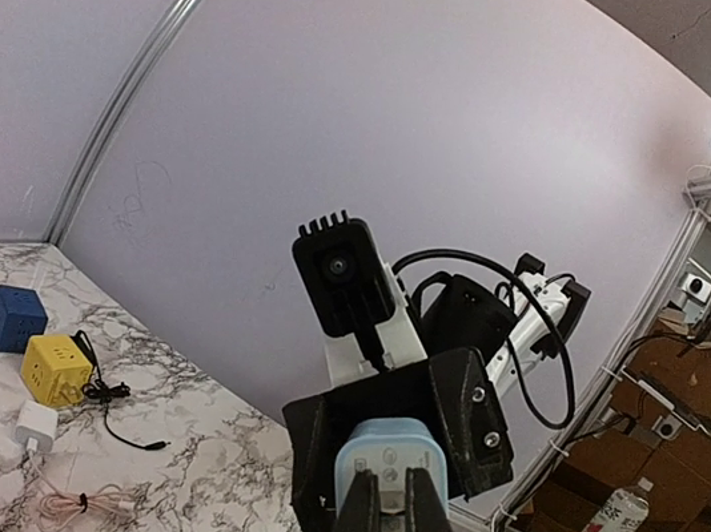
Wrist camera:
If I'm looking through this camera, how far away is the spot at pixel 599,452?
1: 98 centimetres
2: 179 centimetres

2: 179 centimetres

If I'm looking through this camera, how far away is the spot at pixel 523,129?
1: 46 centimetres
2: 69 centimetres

2: 69 centimetres

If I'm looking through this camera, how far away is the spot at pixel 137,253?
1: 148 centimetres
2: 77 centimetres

2: 77 centimetres

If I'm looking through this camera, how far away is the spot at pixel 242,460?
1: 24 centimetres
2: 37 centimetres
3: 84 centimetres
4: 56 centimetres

4: 56 centimetres

